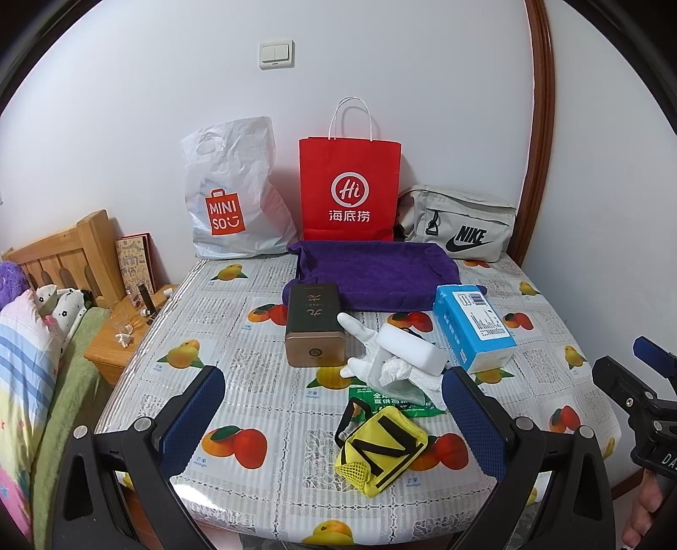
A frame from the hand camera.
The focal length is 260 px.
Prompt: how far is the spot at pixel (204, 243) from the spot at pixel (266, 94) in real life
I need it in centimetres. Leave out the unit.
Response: 42.3

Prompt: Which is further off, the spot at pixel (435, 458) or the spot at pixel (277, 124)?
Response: spot at pixel (277, 124)

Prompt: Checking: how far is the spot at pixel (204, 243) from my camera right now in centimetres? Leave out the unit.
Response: 57.1

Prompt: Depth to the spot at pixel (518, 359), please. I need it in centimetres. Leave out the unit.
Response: 36.9

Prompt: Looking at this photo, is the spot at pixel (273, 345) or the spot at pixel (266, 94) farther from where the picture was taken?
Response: spot at pixel (266, 94)

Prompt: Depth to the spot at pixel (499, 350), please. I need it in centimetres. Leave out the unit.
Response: 32.4

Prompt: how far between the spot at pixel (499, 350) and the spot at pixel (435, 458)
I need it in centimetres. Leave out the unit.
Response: 18.3

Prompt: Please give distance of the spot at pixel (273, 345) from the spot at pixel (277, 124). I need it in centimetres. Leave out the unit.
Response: 55.3

